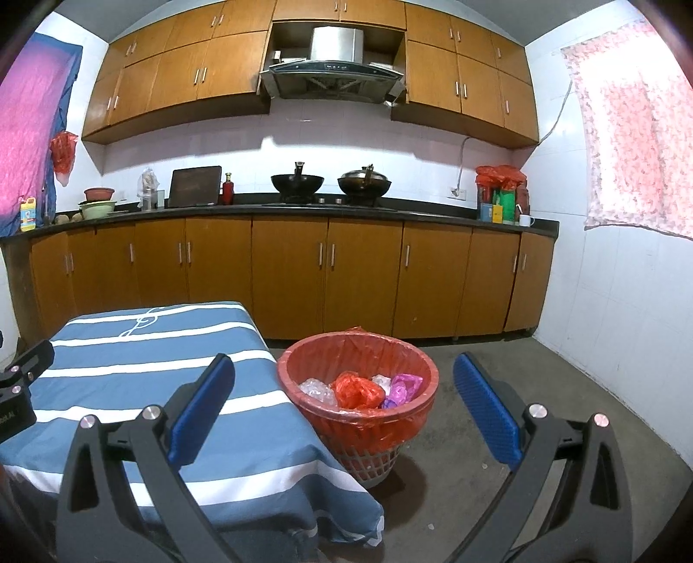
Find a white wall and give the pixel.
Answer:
(607, 312)

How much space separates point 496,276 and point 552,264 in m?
0.538

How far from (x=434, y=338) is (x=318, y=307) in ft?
2.471

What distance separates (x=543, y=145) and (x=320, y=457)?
225.7 cm

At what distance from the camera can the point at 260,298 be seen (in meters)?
1.336

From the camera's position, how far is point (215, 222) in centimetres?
121.0

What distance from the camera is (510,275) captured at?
142.7 cm

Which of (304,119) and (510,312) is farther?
(304,119)

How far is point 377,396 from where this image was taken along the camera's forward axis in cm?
39.8

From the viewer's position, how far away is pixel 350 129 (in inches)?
65.69

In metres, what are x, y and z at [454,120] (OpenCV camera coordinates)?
(0.757, -1.122, 1.477)

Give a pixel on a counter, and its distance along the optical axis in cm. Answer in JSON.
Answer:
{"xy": [302, 212], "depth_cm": 124.4}

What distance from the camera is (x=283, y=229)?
1.257 m

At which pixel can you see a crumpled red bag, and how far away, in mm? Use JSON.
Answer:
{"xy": [357, 389], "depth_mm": 397}

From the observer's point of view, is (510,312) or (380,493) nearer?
(380,493)

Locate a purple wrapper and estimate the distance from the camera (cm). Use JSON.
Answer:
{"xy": [405, 387], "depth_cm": 45.8}

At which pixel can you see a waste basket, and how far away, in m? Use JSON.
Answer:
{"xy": [359, 464], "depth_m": 0.355}

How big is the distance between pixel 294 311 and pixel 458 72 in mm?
1893

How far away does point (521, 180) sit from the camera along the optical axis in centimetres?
161.5

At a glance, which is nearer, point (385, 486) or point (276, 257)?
point (385, 486)

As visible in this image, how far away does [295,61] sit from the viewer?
3.674 ft

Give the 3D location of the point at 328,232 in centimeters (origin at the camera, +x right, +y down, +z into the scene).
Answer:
(-8.1, -24.2, 128.2)
